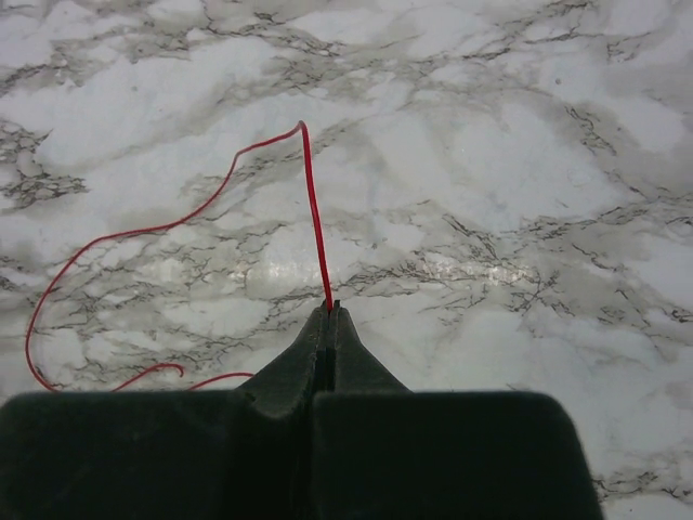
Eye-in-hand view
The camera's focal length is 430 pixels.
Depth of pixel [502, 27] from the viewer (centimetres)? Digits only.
27.8

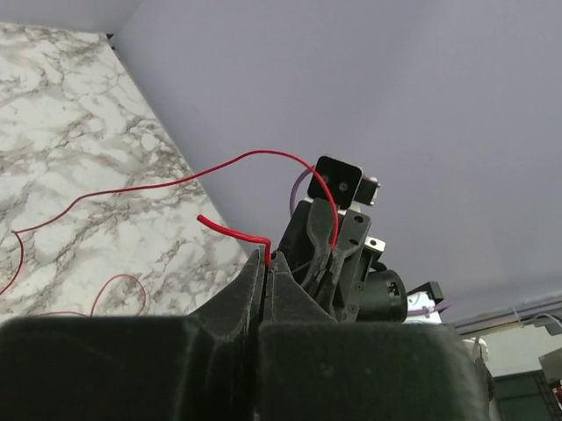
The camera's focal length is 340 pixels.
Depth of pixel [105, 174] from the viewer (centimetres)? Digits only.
64.8

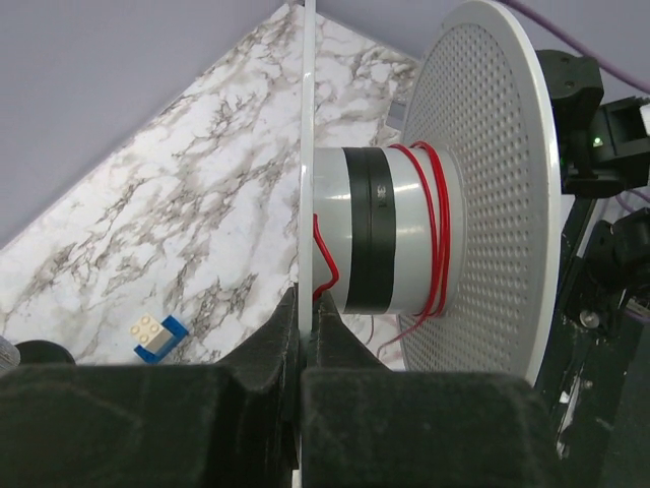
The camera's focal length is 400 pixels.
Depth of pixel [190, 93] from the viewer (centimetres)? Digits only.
73.5

